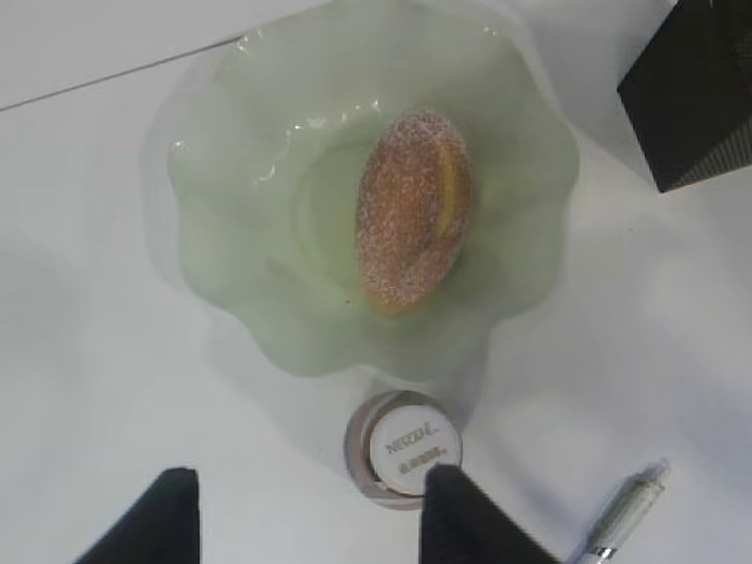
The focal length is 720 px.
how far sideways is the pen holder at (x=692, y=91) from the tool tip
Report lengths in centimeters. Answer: Probably 19.5 cm right.
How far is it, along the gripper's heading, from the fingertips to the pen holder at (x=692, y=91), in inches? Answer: I'd say 11.2 in.
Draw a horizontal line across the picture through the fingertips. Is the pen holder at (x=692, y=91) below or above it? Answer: In the picture, the pen holder at (x=692, y=91) is above the fingertips.
